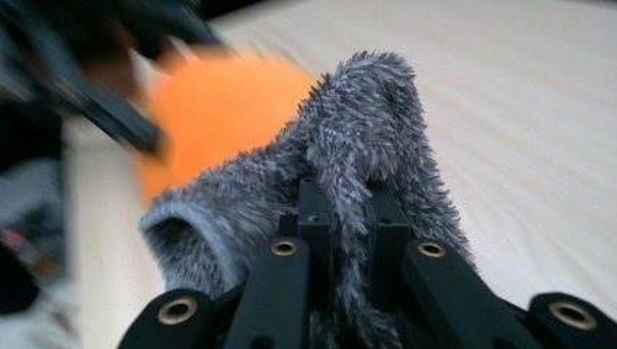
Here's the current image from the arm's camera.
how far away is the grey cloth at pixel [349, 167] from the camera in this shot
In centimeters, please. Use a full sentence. The grey cloth at pixel [349, 167] has a depth from the camera of 8.5 cm.
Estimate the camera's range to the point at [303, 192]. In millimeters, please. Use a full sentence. The z-distance from the camera to the point at [303, 192] is 87 mm.
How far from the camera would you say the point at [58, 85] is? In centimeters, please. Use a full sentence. In camera coordinates, the point at [58, 85] has a depth of 14.2 cm.
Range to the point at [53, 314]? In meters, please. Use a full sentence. Seen from the camera, the point at [53, 314] lies at a depth of 0.289 m.
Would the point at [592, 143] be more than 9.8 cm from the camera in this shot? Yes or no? yes
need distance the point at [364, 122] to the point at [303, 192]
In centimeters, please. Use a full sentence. Measured in 3D, the distance from the point at [364, 122] to the point at [303, 192] is 2.6 cm.
